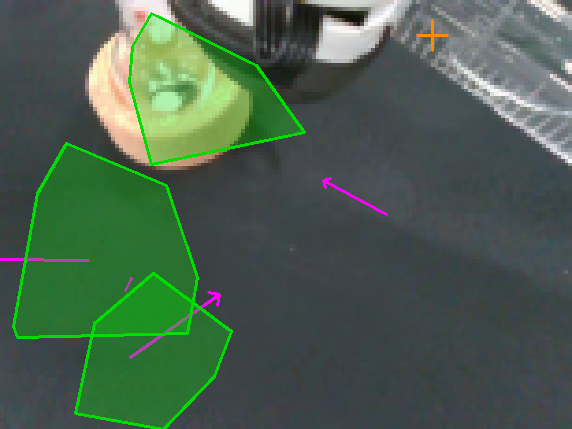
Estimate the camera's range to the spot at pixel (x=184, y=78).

26.3 cm

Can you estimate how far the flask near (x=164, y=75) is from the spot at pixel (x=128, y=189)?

6.2 cm

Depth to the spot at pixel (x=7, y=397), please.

23.8 cm

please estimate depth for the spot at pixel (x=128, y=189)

28.1 cm

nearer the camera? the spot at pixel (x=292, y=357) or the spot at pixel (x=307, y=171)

the spot at pixel (x=292, y=357)

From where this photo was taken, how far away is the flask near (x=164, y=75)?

25.9 cm

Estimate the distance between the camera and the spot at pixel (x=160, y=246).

26.6 cm

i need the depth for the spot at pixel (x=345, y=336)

24.3 cm

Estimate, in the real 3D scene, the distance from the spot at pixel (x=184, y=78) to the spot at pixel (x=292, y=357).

14.1 cm

